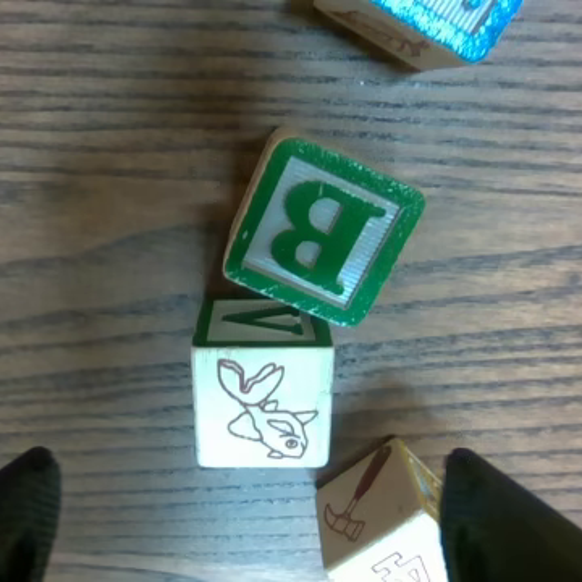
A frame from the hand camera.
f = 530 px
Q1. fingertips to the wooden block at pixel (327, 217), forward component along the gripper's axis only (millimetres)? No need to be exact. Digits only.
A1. 22

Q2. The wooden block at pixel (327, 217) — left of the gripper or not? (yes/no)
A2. no

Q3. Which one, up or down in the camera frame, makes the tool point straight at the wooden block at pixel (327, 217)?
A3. up

